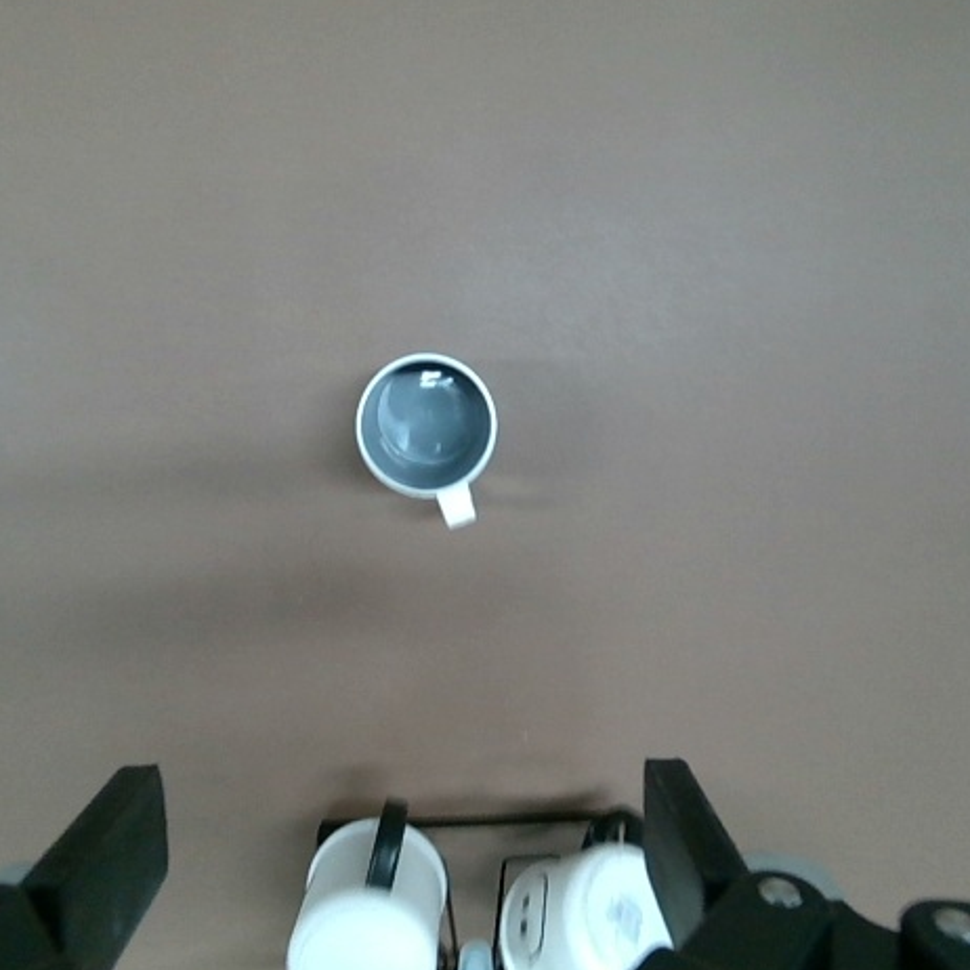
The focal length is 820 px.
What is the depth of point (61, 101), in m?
0.538
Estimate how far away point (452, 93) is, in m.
0.537
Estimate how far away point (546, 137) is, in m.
0.542
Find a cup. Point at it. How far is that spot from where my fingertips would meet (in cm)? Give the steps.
Where the fingertips would meet: pixel (405, 775), depth ≈ 16.4 cm
Cup: pixel (376, 895), depth ≈ 47.1 cm
Forward = object depth − fingertip depth = 47.1 − 16.4 = 30.7 cm
Right of the fingertips ≈ -3.7 cm
Down from the fingertips ≈ 18.2 cm
Distance = √(forward² + right² + down²) = √(30.7² + (-3.7)² + 18.2²) = 35.9 cm
